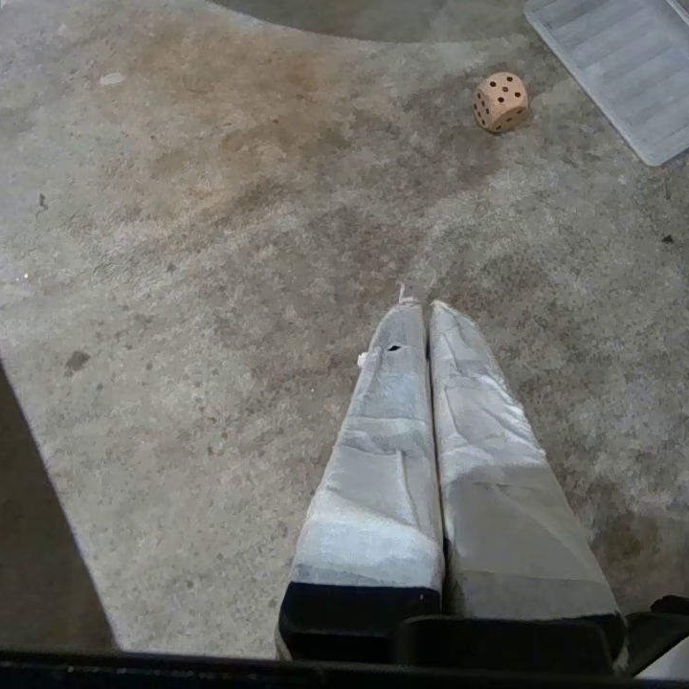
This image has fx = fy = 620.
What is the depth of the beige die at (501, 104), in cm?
69.4
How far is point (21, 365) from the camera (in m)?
0.649
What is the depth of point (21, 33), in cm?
74.6
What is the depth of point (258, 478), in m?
0.638
